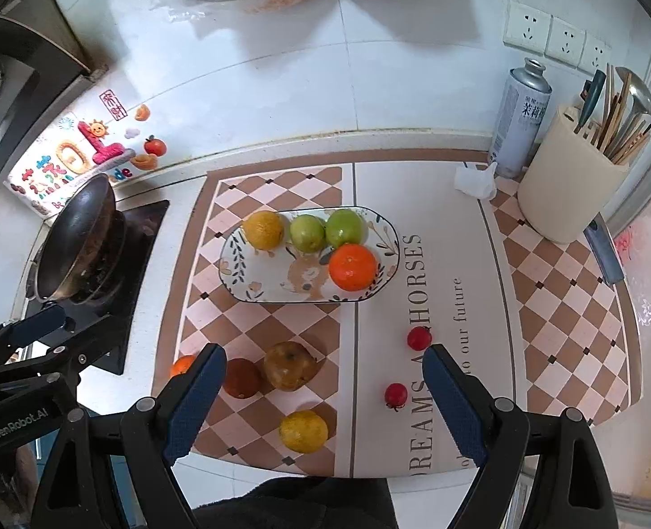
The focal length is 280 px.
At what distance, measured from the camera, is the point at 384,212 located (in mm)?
450

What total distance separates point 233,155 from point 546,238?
639mm

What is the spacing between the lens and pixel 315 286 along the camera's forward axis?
39.9 centimetres

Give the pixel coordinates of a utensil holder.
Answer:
[570, 182]

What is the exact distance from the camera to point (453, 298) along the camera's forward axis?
1.197ft

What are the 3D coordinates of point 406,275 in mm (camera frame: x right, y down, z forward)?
(119, 16, 393)

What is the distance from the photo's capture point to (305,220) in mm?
395

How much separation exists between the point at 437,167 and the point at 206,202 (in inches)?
18.52

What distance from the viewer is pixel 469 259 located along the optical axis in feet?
1.269

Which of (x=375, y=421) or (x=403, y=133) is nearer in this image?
(x=375, y=421)

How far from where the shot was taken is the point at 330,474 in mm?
281

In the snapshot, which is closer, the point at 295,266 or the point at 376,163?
the point at 295,266

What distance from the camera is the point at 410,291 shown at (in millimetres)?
381

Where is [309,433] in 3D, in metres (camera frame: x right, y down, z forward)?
(-0.018, 0.190, 0.270)

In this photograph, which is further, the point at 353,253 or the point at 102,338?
the point at 353,253

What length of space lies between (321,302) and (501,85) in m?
0.496

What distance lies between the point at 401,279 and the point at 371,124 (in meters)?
0.305

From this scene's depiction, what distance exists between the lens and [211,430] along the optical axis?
327mm

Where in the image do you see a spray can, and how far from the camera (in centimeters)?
(521, 115), 32.0 centimeters
